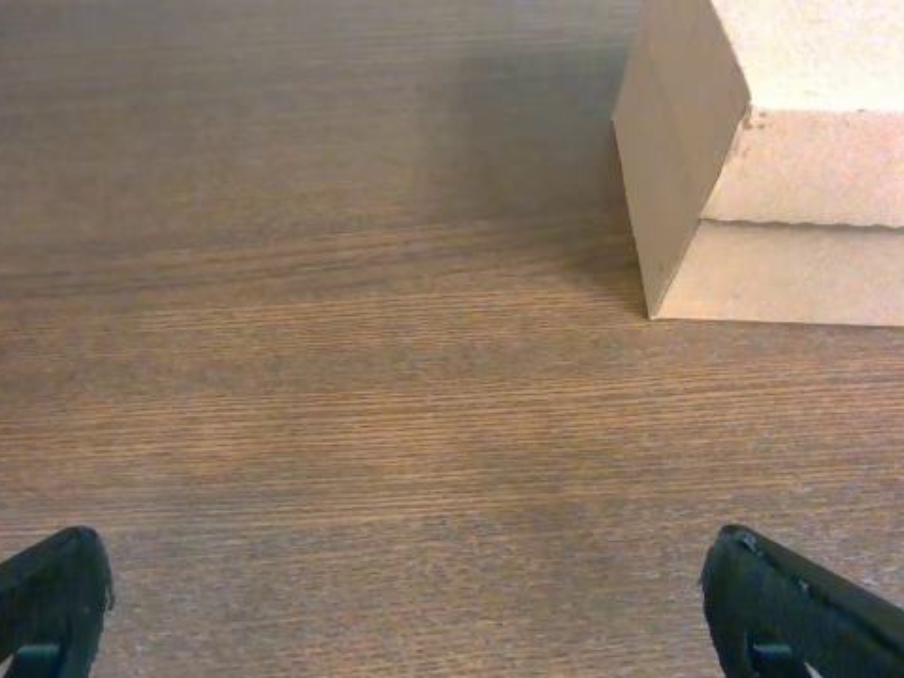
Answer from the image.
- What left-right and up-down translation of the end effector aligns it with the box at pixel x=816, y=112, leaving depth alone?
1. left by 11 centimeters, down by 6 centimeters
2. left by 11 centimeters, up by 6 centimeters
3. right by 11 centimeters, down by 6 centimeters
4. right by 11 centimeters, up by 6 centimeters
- 4
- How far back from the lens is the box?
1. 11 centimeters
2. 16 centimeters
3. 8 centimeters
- 2
